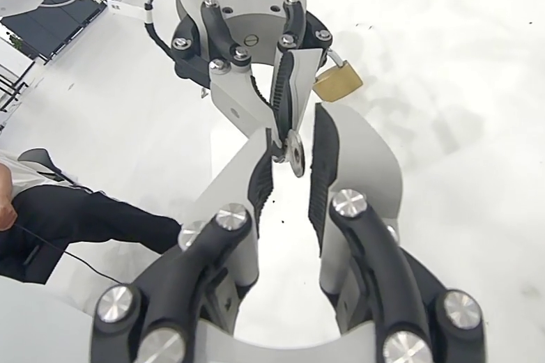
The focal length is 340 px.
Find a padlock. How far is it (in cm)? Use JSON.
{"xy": [334, 84], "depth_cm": 33.4}
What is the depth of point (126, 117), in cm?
295.0
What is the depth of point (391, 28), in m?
0.353
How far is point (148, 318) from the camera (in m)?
0.066
